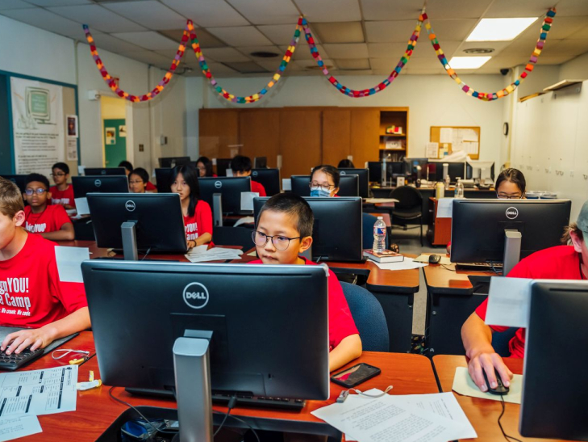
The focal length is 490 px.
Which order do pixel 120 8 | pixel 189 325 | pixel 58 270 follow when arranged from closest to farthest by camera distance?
pixel 189 325, pixel 58 270, pixel 120 8

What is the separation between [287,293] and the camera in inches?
39.6

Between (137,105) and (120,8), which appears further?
(137,105)

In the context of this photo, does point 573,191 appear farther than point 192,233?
Yes

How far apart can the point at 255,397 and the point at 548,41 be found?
701cm

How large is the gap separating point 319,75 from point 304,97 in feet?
1.75

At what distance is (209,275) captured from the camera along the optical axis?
1.00m

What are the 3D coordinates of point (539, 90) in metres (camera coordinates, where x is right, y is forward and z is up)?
(4.32, 8.72, 2.29)

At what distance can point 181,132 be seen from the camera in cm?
997

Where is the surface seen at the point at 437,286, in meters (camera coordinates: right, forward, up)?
(0.73, 2.51, -0.33)

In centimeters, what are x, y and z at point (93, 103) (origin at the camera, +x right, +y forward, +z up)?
(-276, 674, 162)

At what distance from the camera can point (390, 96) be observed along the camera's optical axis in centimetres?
980

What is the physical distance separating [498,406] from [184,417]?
79 cm

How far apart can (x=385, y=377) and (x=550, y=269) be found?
0.69 meters

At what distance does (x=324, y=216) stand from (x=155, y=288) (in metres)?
1.71

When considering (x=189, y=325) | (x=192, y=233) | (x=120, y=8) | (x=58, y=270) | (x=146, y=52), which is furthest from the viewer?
(x=146, y=52)

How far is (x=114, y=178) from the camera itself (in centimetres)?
407

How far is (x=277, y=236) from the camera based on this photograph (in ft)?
5.52

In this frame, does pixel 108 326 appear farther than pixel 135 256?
No

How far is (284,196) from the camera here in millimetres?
1813

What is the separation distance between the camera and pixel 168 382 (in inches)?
44.0

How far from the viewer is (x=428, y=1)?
479 cm

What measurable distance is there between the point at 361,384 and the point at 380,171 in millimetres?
6776
